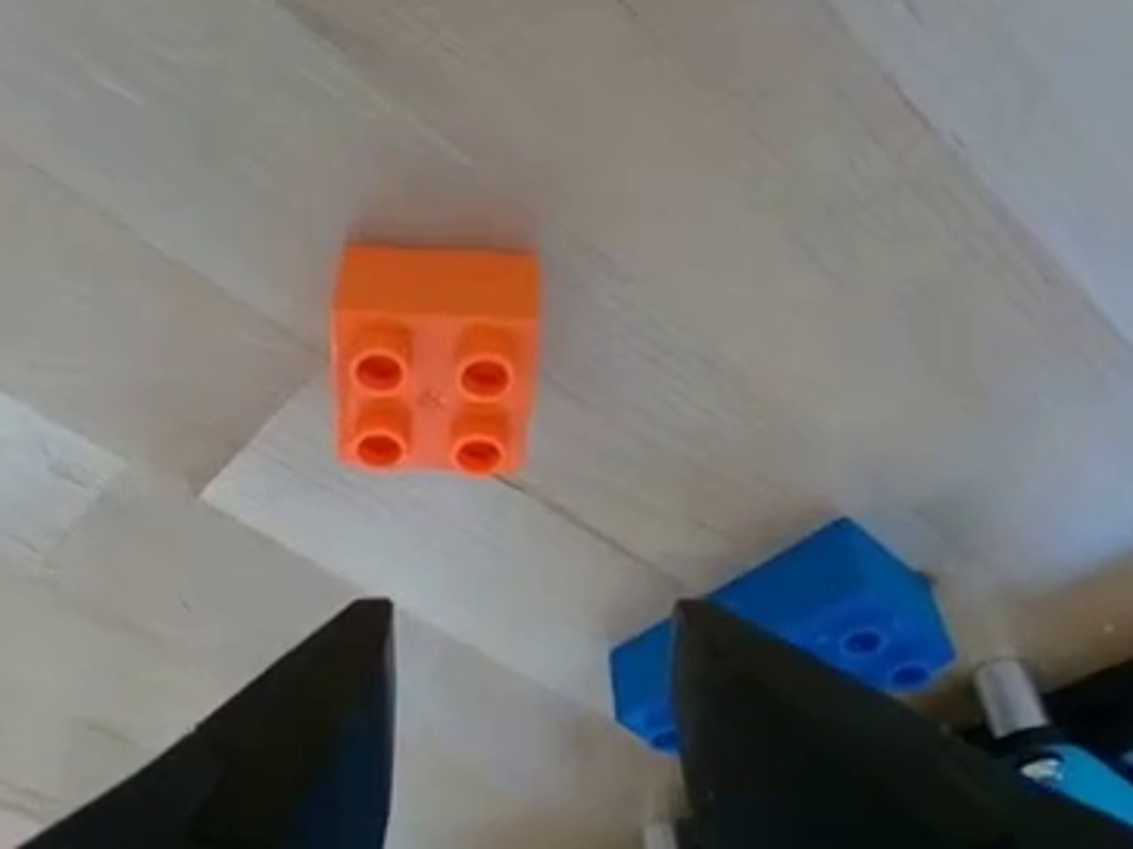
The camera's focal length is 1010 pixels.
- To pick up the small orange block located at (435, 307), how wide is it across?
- 1.3 inches
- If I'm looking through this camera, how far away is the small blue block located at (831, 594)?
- 7.9 inches
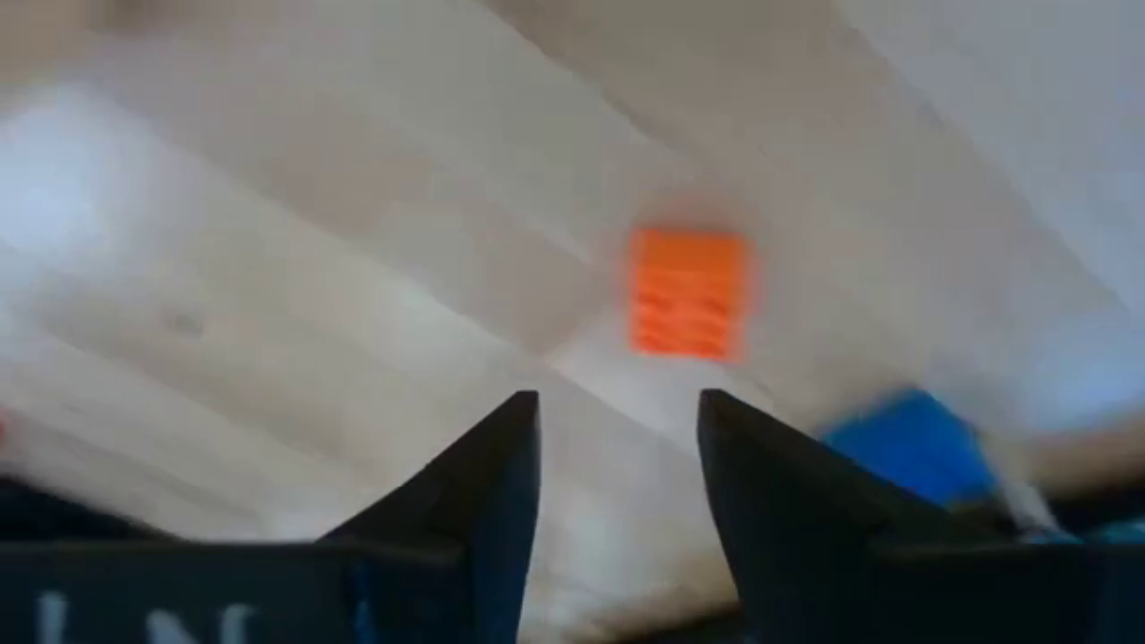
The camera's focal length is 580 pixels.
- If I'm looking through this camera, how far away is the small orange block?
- 6.3 inches
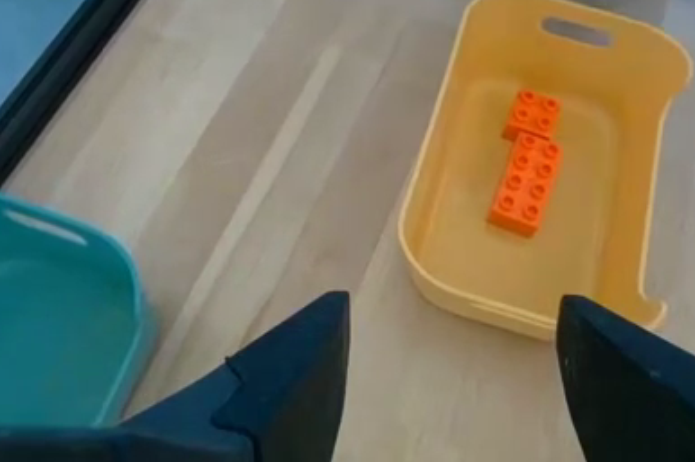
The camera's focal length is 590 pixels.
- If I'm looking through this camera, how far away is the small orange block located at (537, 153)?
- 15.6 inches
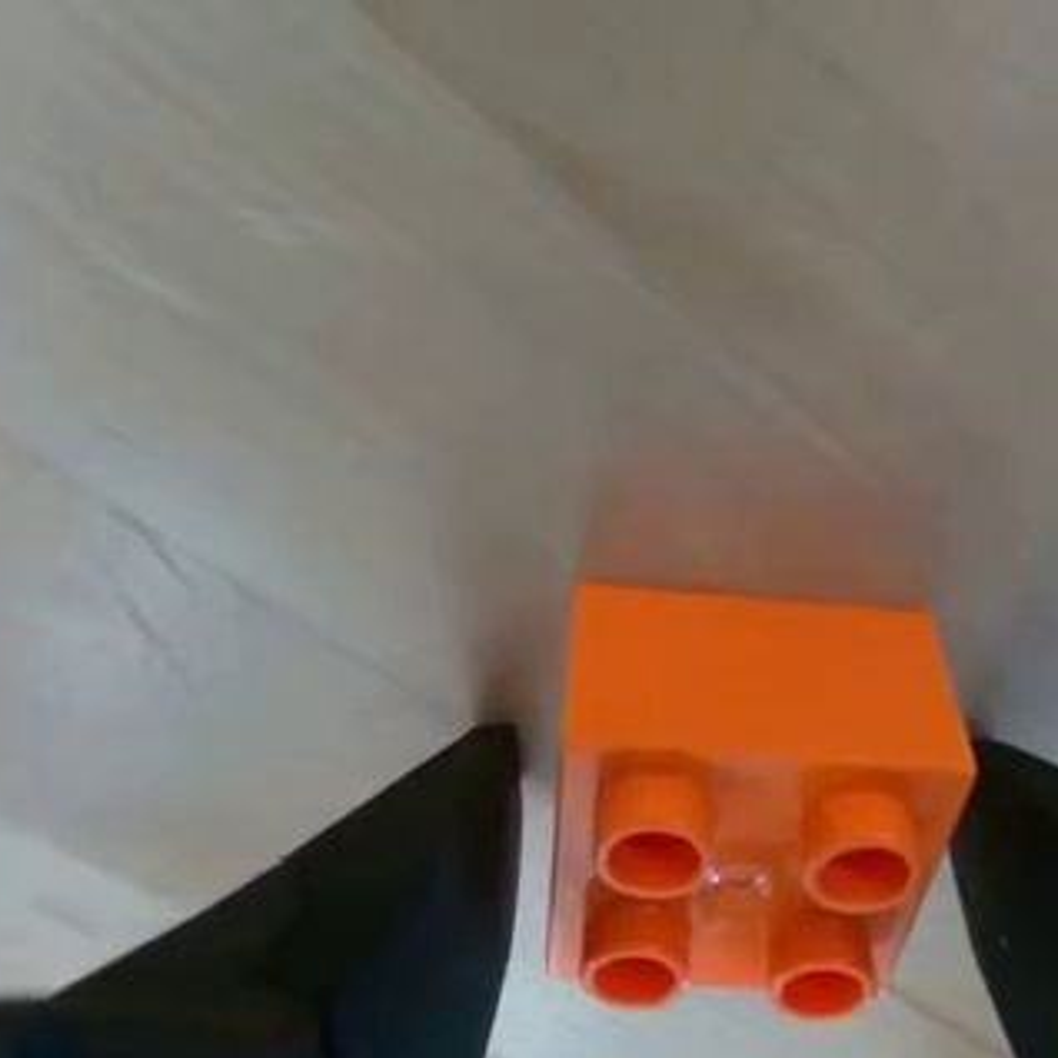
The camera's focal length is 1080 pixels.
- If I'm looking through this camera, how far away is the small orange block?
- 3.3 inches
